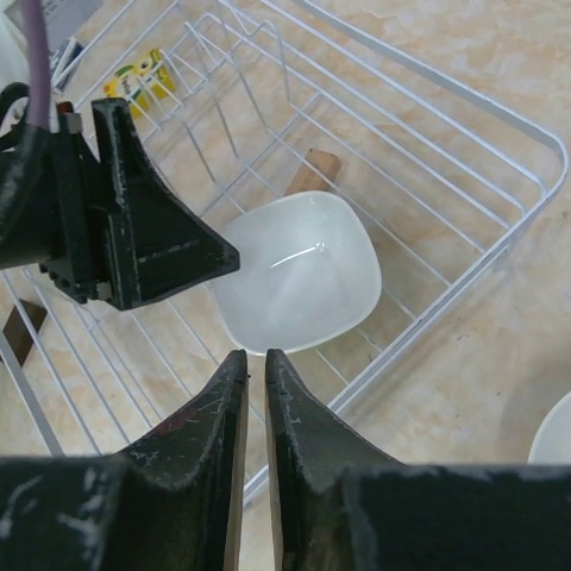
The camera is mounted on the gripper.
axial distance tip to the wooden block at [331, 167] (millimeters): 249
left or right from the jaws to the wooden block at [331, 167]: right
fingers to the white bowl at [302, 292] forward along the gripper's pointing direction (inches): 5.7
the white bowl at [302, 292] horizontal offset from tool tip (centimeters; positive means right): +2.6
